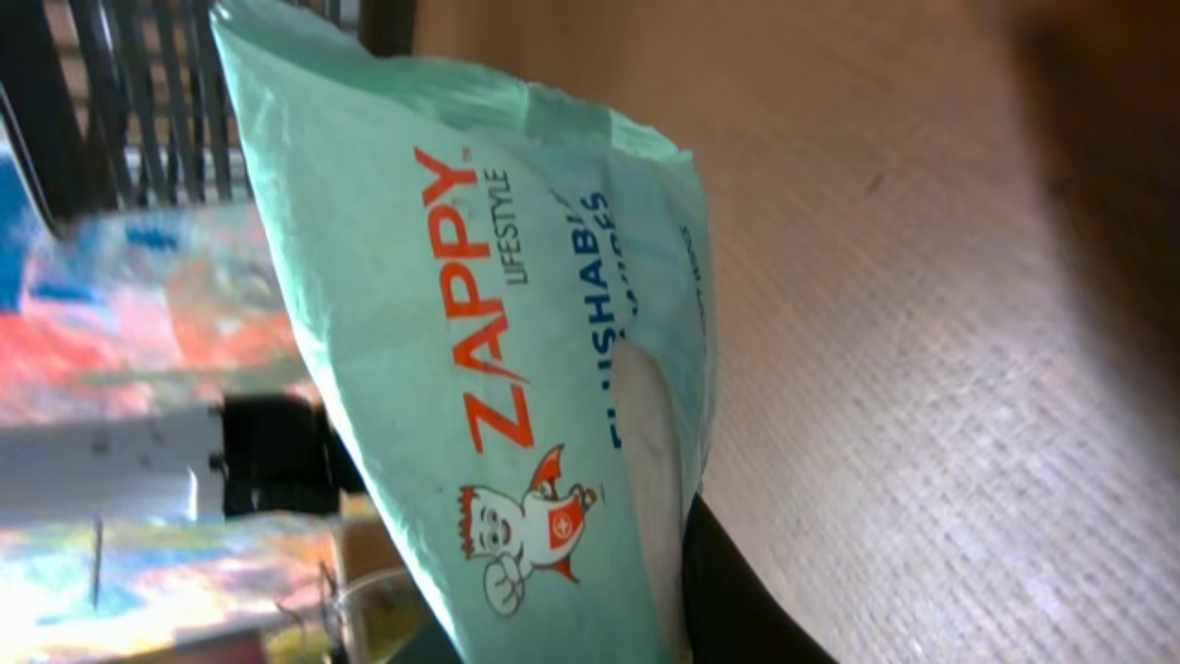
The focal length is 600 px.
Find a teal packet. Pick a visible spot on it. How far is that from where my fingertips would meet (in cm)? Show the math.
Where the fingertips would meet: pixel (583, 549), depth: about 9.5 cm
Teal packet: pixel (482, 211), depth: about 7.1 cm
Ahead = object depth - fingertip depth = 7.1 - 9.5 = -2.4 cm
Right of the fingertips: about -1.2 cm
Down from the fingertips: about -4.9 cm
Straight-line distance = sqrt(ahead^2 + right^2 + down^2) = sqrt((-2.4)^2 + (-1.2)^2 + (-4.9)^2) = 5.6 cm
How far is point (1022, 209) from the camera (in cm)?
11.6
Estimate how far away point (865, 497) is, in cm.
15.3
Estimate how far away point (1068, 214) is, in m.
0.109
